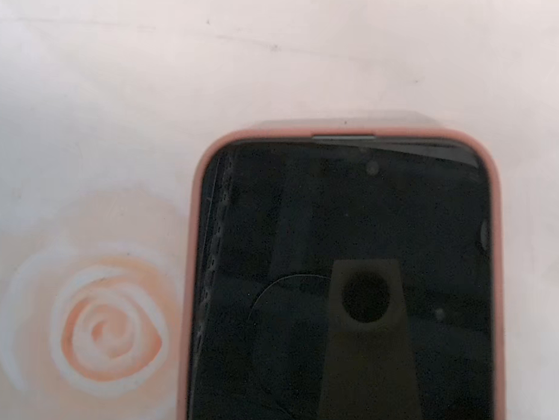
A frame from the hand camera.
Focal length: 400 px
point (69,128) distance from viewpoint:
11.7 cm.
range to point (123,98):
11.6 cm.
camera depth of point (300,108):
10.8 cm.
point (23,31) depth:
12.4 cm.
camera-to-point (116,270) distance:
10.9 cm.
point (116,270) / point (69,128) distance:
3.8 cm.
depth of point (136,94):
11.6 cm.
